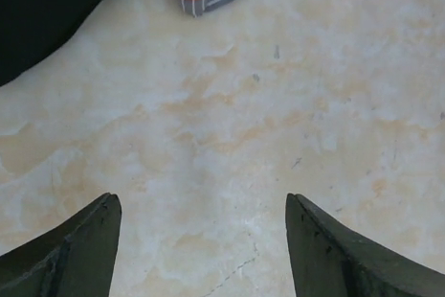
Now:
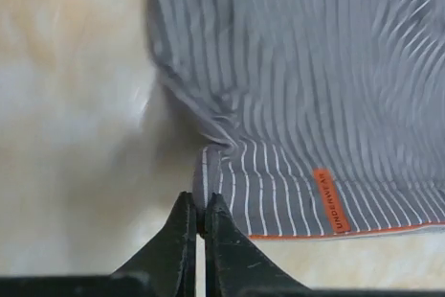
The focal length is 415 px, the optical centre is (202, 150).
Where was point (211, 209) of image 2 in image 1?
on the gripper
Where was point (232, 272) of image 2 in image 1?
on the gripper
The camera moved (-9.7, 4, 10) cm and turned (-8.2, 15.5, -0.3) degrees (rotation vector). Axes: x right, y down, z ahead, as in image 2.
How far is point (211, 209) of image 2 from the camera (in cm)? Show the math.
In image 1: it moves with the camera, so can't triangulate
Estimated depth: about 12.4 cm
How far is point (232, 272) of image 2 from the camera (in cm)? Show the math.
In image 1: it moves with the camera, so can't triangulate
Estimated depth: about 8.0 cm
